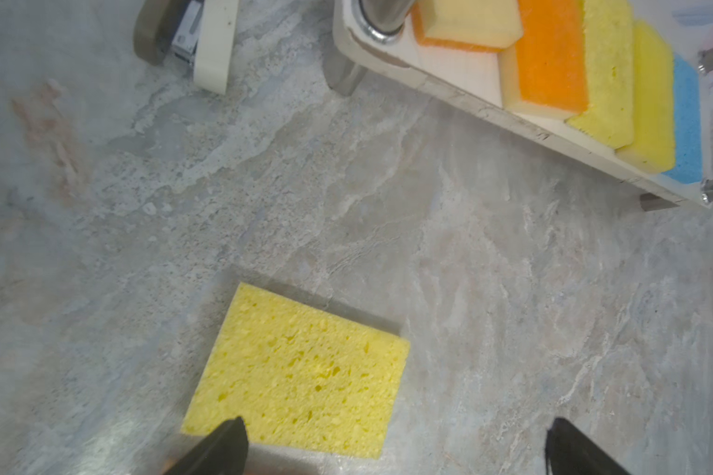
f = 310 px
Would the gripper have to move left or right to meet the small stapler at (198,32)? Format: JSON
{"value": "left"}

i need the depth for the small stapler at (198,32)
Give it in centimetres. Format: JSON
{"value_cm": 16.4}

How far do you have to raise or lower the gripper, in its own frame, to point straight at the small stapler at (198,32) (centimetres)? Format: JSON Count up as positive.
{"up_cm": 11.2}

